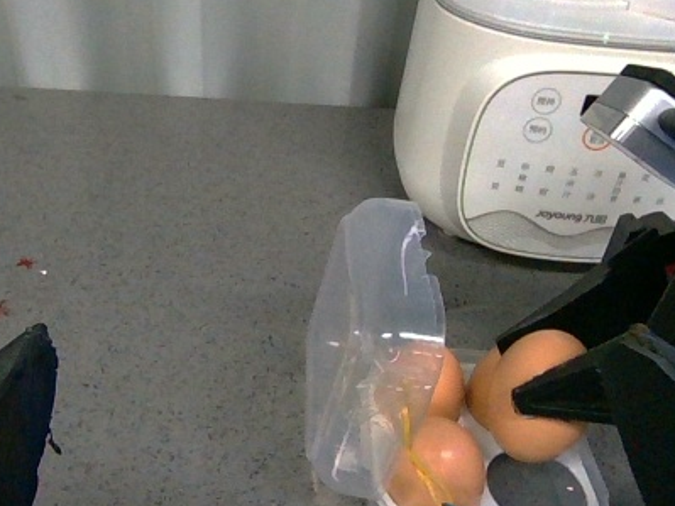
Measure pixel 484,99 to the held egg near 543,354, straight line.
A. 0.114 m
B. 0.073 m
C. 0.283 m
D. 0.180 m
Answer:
D
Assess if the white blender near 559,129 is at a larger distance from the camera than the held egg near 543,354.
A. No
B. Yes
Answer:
B
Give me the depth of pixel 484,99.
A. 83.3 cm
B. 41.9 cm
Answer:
B
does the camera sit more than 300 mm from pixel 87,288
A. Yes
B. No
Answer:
A
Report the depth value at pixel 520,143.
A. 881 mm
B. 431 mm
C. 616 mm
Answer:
B
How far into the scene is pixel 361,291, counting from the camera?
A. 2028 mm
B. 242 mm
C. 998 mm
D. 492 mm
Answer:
B
